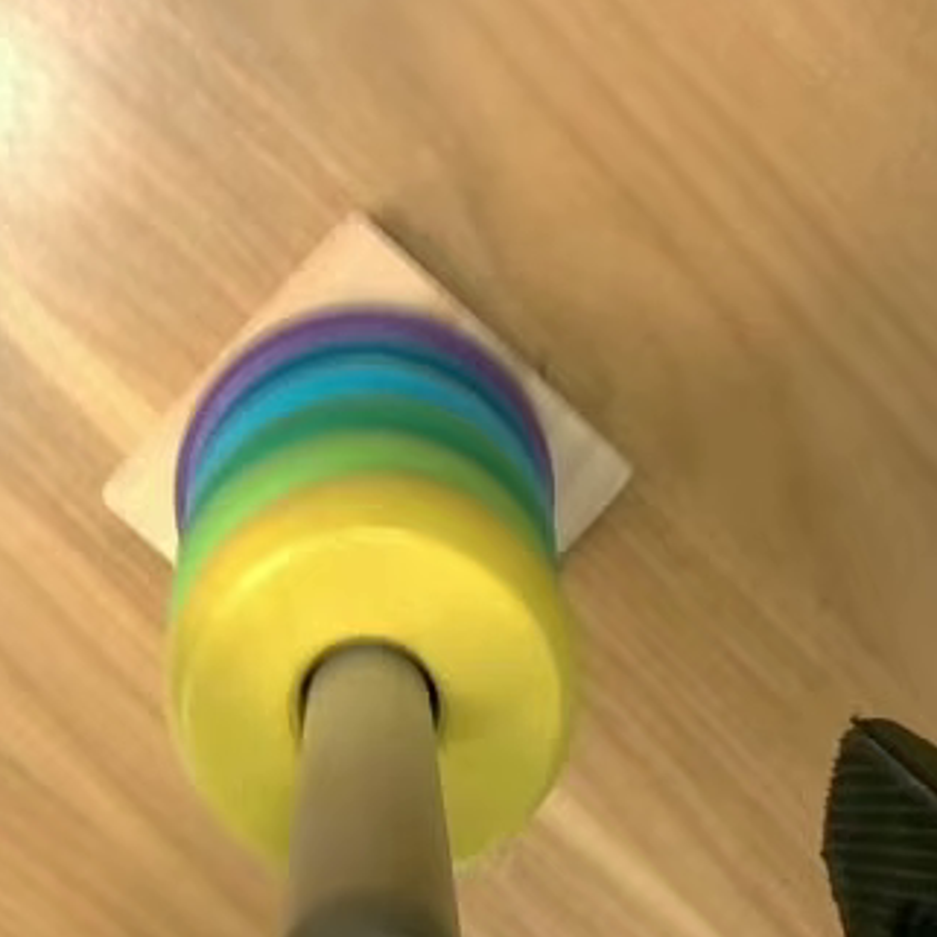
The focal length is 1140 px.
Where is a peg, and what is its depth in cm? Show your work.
Location: (375, 862)
Edges: (290, 852), (448, 852)
Apparent span = 448 - 290 = 158 px
Physical span ≈ 1.4 cm
Distance = focal length × physical span / apparent span = 1140 × 1.4 / 158 = 10.1 cm
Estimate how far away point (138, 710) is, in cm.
27.4
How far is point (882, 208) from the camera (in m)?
0.257
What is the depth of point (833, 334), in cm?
26.1
